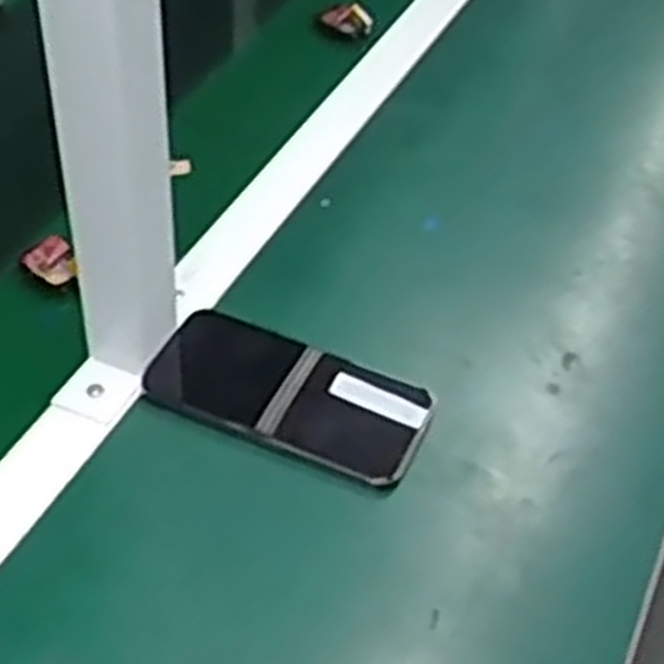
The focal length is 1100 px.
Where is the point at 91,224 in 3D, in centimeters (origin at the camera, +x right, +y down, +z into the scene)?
(-12.2, -5.5, 55.8)

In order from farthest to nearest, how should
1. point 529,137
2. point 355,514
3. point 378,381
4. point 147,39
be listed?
point 529,137
point 378,381
point 355,514
point 147,39

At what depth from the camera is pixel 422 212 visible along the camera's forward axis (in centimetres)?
74.7

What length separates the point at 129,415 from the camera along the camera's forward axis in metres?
0.604

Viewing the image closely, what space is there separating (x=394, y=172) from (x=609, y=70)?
292mm

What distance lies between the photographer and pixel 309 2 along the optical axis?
1506 mm

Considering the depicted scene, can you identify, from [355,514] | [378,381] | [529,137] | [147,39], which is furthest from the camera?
[529,137]

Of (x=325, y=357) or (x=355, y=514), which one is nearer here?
(x=355, y=514)

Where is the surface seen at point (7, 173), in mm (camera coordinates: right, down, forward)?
(-265, -129, 897)

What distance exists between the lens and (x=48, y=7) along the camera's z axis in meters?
0.484

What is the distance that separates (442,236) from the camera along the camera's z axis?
0.730 meters

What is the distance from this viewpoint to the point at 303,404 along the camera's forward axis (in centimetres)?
61.4

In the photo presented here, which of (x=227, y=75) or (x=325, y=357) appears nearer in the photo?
(x=325, y=357)

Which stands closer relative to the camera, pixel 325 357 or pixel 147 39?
pixel 147 39

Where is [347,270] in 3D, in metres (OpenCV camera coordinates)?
(0.009, -0.038, 0.686)

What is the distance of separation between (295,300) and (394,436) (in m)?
0.113

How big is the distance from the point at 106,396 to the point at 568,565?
26.7 centimetres

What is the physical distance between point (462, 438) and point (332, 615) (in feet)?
0.445

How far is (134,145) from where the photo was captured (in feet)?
1.721

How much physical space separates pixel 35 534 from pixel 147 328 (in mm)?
131

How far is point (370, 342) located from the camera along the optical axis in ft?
2.104

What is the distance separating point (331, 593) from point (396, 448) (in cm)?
9.7

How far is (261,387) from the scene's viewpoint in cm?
61.9
